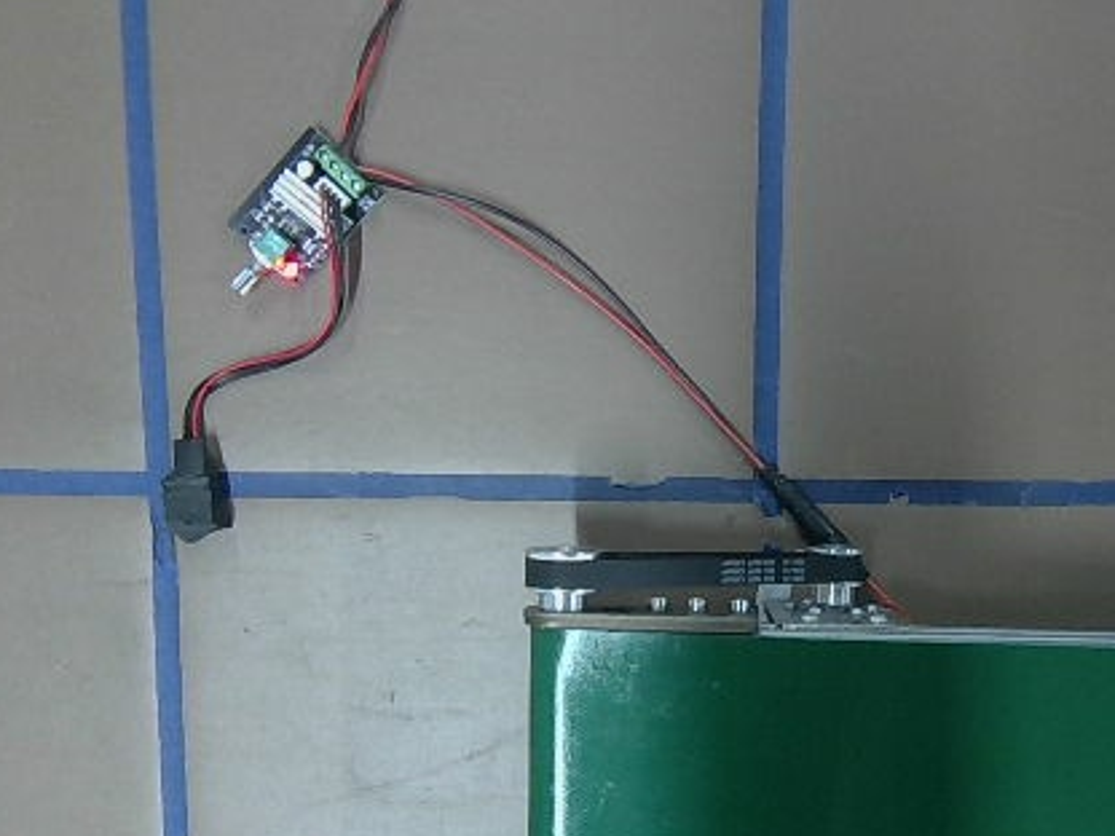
Prompt: Let's figure out how wide the black connector at (197, 486) is.
(A) 23 millimetres
(B) 43 millimetres
Response: (A)

